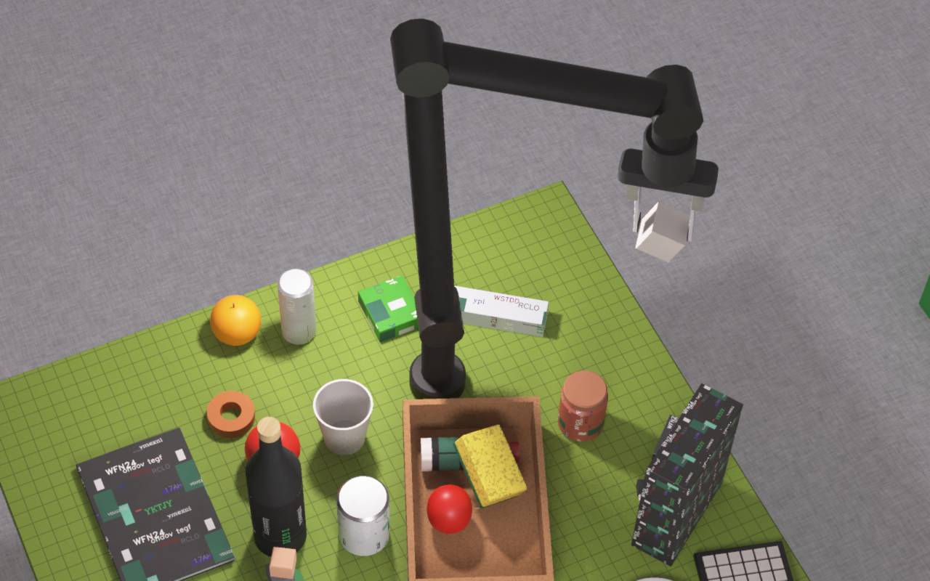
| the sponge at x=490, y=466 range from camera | 2.85 m |
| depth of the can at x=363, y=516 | 2.77 m |
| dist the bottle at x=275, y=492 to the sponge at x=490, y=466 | 0.33 m |
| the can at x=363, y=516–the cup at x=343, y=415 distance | 0.24 m |
